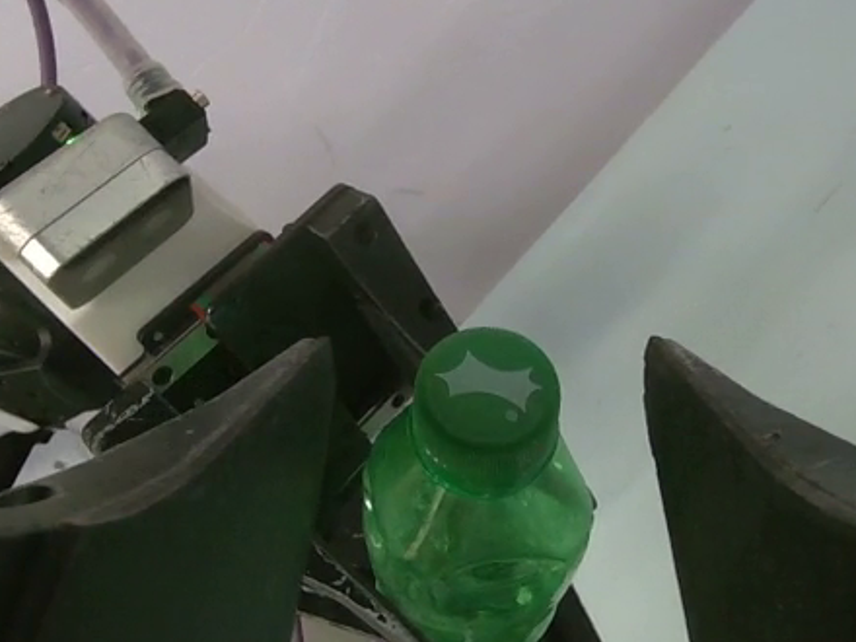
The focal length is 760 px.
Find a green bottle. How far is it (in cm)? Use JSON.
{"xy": [477, 499], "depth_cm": 16.7}
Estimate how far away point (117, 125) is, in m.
0.198
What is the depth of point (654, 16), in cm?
76.7
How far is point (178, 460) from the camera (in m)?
0.089
